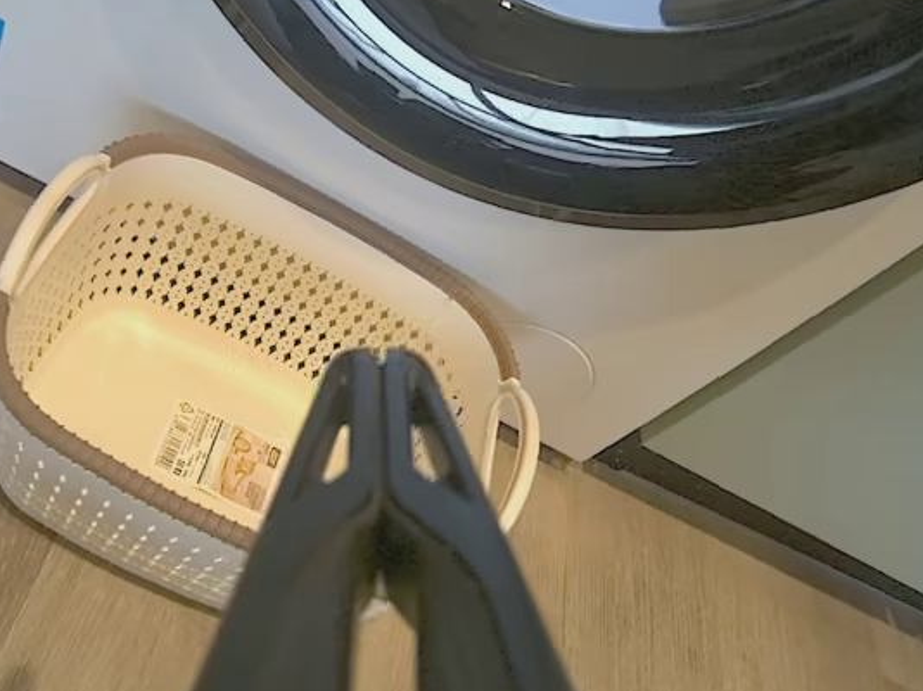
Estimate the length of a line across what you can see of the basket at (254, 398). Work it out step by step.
Physical size ≈ 24.6 cm
Opposite edges: (162, 584), (348, 212)
Size in the image = √((348 - 162)² + (584 - 212)²) = 416 px
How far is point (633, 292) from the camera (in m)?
0.542
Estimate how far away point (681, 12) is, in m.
0.408
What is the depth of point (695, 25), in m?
0.407
